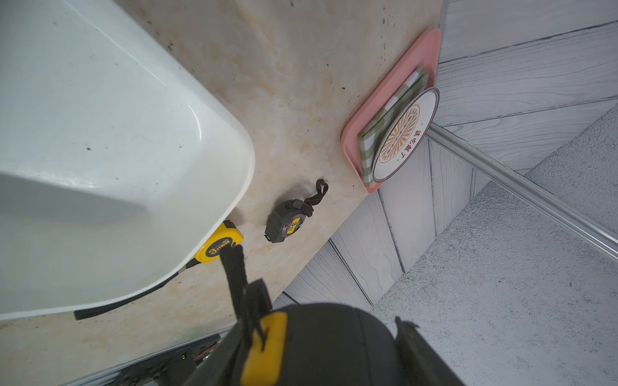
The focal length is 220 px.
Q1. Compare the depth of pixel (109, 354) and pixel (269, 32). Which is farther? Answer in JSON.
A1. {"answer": "pixel (109, 354)"}

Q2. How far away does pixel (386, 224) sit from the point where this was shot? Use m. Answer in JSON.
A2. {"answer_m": 0.614}

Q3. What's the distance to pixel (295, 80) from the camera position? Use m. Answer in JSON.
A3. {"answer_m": 0.229}

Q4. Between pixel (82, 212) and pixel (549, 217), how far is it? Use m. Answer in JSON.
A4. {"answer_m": 0.790}

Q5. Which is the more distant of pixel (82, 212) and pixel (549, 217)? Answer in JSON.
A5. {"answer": "pixel (549, 217)"}

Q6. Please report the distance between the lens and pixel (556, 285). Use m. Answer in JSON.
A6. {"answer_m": 0.482}

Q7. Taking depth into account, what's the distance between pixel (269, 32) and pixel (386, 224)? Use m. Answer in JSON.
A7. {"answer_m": 0.528}

